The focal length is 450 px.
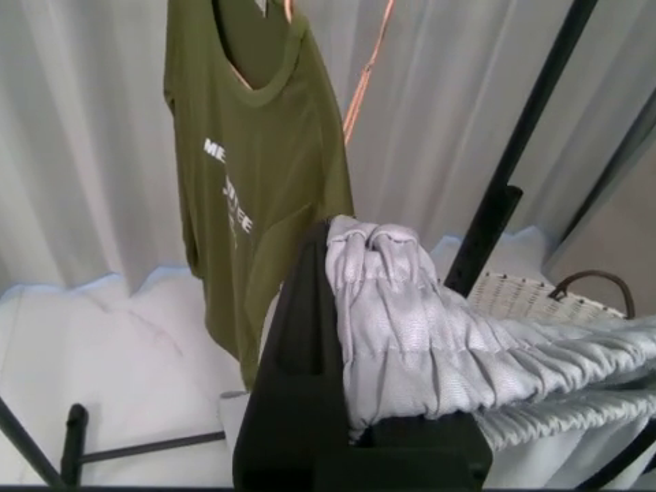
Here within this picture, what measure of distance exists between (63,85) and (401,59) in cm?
78.5

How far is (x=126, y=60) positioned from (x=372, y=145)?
66.6 centimetres

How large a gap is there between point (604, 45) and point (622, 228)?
526 mm

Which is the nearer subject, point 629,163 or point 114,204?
point 114,204

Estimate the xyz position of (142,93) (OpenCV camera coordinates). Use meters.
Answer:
(-0.422, -0.346, 0.971)

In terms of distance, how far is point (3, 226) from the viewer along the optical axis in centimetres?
107.9

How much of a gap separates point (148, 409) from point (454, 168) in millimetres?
1092

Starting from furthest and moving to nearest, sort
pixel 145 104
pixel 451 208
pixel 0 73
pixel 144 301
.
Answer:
pixel 451 208 > pixel 144 301 > pixel 145 104 > pixel 0 73

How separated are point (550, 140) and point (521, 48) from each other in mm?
387

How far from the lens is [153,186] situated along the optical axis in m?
1.134

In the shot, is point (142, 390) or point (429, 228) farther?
point (429, 228)

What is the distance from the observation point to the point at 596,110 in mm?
1433

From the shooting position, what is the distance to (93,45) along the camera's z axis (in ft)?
2.802

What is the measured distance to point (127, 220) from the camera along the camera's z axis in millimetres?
1143

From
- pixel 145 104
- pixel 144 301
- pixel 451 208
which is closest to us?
pixel 145 104

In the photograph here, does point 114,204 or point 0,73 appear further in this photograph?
point 114,204

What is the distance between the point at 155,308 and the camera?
1239 mm

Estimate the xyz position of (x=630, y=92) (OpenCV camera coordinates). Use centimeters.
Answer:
(90.9, -46.5, 139.7)

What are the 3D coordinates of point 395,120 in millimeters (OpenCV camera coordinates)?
(182, -344, 1235)

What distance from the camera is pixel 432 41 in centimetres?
111.4

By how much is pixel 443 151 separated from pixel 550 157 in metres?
0.425

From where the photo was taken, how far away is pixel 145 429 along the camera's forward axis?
0.988 metres

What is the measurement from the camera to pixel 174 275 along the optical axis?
1.333 metres
